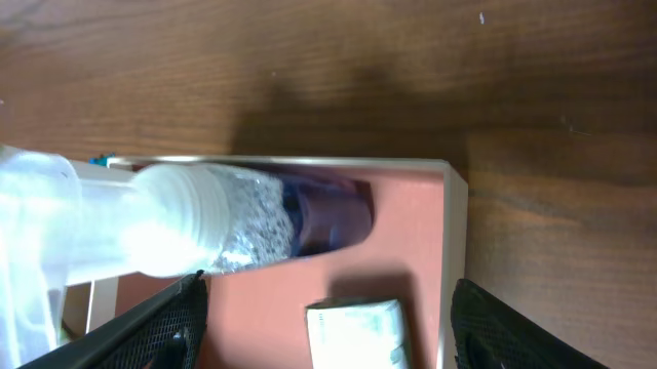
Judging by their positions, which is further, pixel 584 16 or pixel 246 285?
pixel 246 285

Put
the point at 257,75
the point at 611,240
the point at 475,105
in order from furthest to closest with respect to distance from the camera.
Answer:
the point at 257,75 > the point at 475,105 > the point at 611,240

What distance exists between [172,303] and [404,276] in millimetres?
146

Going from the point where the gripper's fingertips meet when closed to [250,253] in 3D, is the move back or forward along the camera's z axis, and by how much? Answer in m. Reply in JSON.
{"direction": "forward", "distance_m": 0.026}

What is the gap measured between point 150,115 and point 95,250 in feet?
0.897

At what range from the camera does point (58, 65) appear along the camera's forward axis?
16.38 inches

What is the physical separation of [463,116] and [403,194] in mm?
57

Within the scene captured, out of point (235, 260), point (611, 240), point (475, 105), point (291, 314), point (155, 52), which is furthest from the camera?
point (155, 52)

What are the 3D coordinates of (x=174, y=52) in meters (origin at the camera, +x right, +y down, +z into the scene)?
(-0.144, -0.124, 0.315)

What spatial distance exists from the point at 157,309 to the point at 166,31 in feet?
1.070

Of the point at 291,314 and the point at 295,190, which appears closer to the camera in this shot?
the point at 295,190

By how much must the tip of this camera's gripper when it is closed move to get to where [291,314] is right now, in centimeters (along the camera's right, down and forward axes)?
(-2.4, 5.6, 13.4)

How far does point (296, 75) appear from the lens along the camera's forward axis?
9.76 inches

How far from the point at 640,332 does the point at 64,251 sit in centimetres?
22.3

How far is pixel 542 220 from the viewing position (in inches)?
6.70

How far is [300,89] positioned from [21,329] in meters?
0.205

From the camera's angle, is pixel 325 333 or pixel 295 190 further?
pixel 325 333

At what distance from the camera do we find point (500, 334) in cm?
6.8

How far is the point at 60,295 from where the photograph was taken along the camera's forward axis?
0.079m

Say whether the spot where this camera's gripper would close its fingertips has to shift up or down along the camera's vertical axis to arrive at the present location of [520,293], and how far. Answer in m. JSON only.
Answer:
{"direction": "down", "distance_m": 0.023}

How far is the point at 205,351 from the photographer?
0.860ft

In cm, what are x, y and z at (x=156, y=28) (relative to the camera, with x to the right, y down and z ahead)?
(-16.9, -15.5, 33.0)

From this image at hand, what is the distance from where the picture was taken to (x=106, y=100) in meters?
0.360

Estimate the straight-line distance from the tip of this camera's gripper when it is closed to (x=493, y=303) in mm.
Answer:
44

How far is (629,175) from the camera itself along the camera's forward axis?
15.6cm

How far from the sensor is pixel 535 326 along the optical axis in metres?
0.067

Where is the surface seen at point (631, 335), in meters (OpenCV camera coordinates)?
(0.140, 0.070, 0.151)
